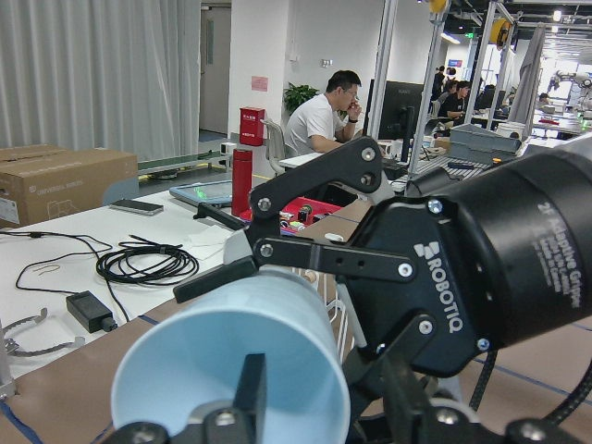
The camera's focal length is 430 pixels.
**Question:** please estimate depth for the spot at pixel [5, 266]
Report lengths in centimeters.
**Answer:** 98 cm

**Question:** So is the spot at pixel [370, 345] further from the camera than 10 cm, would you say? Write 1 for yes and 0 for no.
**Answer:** 1

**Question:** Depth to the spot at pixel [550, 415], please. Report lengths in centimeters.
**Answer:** 23 cm

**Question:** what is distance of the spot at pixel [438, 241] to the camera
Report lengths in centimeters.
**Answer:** 18 cm

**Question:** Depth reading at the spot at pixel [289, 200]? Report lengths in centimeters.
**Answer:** 18 cm

